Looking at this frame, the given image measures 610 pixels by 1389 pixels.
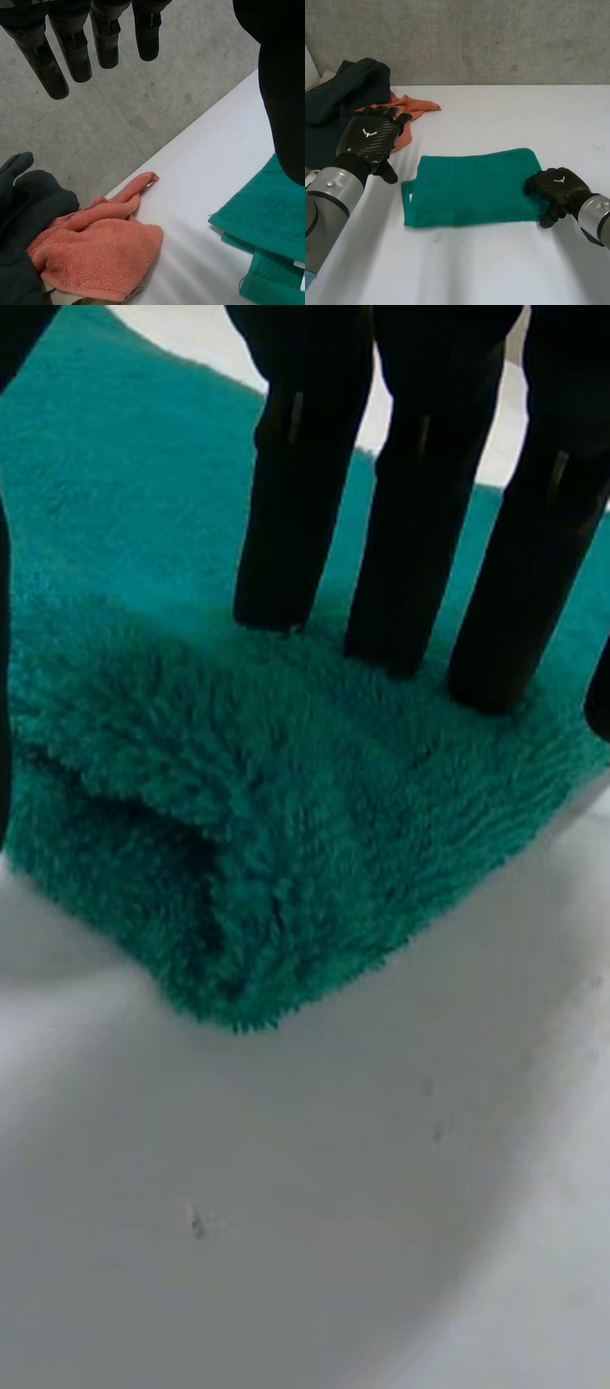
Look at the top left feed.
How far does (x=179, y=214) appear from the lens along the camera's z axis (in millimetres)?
375

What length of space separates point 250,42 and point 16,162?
2.717 feet

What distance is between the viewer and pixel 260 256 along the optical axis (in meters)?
0.231

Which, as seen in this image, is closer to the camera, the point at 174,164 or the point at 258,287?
the point at 258,287

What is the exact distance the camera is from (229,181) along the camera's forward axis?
0.366m

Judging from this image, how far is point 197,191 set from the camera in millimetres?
398

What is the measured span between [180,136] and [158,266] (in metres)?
0.466

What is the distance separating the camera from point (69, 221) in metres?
0.346

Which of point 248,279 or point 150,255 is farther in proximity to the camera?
point 150,255

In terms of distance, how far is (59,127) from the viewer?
643 mm

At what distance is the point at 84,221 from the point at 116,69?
467 millimetres

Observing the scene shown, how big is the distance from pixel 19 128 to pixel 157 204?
40.3cm

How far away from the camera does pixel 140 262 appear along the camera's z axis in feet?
0.953

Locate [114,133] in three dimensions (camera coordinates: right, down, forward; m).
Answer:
(-0.107, -0.052, 0.697)

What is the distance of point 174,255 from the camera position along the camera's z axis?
305mm

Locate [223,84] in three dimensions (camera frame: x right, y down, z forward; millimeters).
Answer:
(234, -226, 821)

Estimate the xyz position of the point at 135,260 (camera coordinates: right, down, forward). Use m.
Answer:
(-0.020, 0.125, 0.287)

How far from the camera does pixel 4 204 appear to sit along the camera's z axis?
313 millimetres

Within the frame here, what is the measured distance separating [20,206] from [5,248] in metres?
0.073

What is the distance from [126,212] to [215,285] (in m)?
0.216

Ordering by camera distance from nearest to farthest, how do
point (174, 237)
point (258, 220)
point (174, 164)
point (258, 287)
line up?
point (258, 287), point (258, 220), point (174, 237), point (174, 164)

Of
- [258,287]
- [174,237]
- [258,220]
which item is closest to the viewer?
[258,287]
